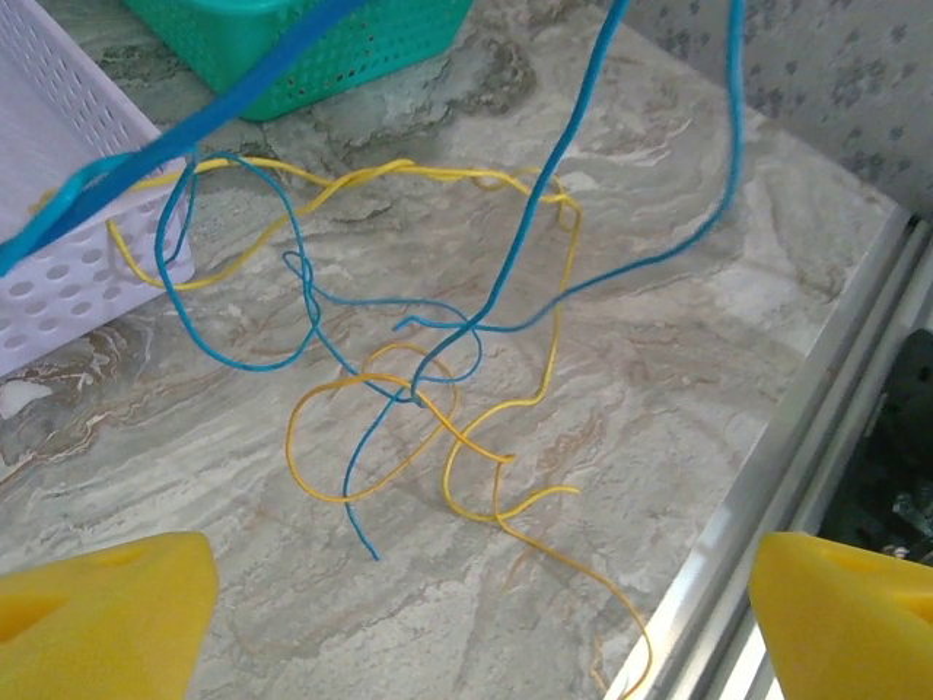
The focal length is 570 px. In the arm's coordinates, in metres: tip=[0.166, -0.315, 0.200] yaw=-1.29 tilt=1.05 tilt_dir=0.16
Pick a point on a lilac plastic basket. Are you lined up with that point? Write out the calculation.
Lilac plastic basket: at (66, 117)
Going straight down, the gripper lands at: (392, 667)
Offset right in the image: about -0.221 m
Offset up in the image: about 0.280 m
Image right, in the arm's axes = (cos(yaw), sin(yaw)) = (cos(-1.29), sin(-1.29)) = (0.277, -0.961)
Image up, in the arm's axes = (-sin(yaw), cos(yaw)) = (0.961, 0.277)
Move = offset right * image right + offset up * image up = -0.221 * (0.277, -0.961) + 0.280 * (0.961, 0.277) = (0.208, 0.290) m
New position = tip + move = (0.166, -0.315) + (0.208, 0.290) = (0.374, -0.025) m
Length of the move = sqrt(0.208^2 + 0.290^2) = 0.357 m
Lined up (within 0.02 m)? 0.357 >= 0.02, so no
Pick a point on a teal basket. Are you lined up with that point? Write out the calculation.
Teal basket: at (219, 37)
Going straight down, the gripper lands at: (392, 667)
Offset right in the image: about -0.127 m
Offset up in the image: about 0.293 m
Image right, in the arm's axes = (cos(yaw), sin(yaw)) = (cos(-1.29), sin(-1.29)) = (0.277, -0.961)
Image up, in the arm's axes = (-sin(yaw), cos(yaw)) = (0.961, 0.277)
Move = offset right * image right + offset up * image up = -0.127 * (0.277, -0.961) + 0.293 * (0.961, 0.277) = (0.246, 0.203) m
New position = tip + move = (0.166, -0.315) + (0.246, 0.203) = (0.412, -0.112) m
Length of the move = sqrt(0.246^2 + 0.203^2) = 0.319 m
Lined up (within 0.02 m)? 0.319 >= 0.02, so no
